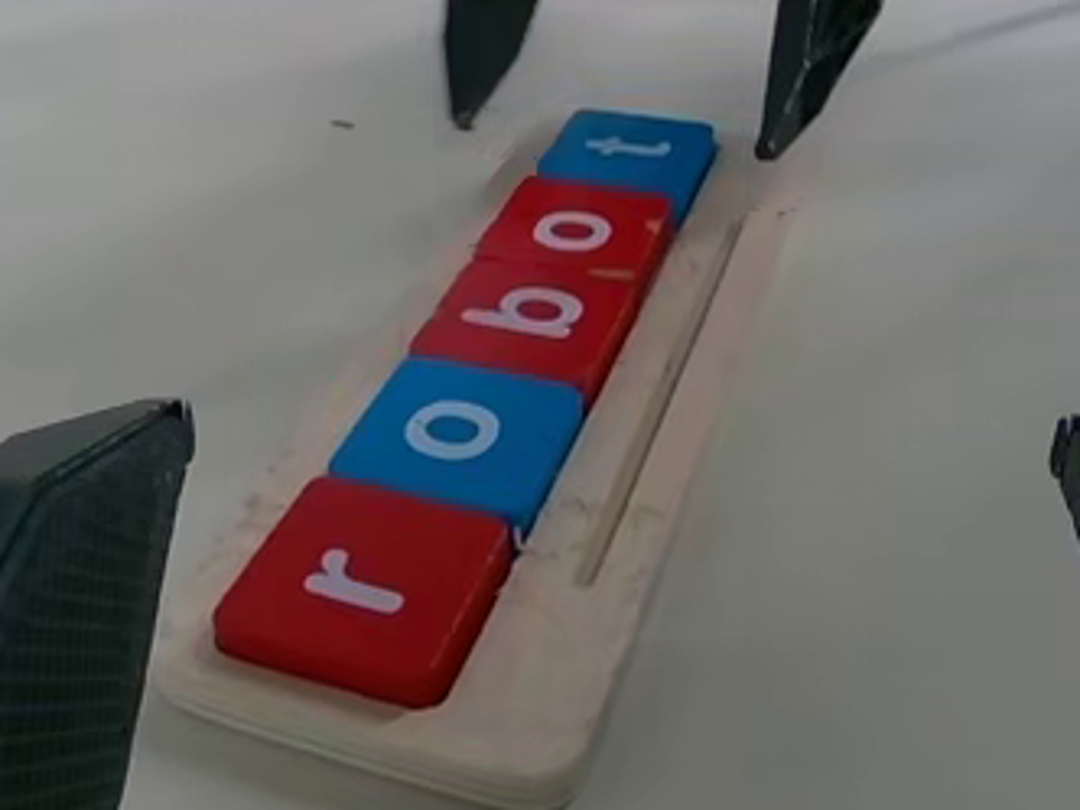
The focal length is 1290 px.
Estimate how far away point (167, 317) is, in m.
0.26
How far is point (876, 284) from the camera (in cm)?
26.3
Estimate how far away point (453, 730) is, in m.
0.16
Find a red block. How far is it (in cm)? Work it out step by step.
Location: (365, 593)
Edges: (255, 556), (483, 621)
Span in pixels = √((483 − 255)² + (621 − 556)²) = 237 px
Real span ≈ 3.4 cm
Distance from the camera = focal length × real span ÷ span in pixels = 1290 × 3.4 ÷ 237 = 18.5 cm
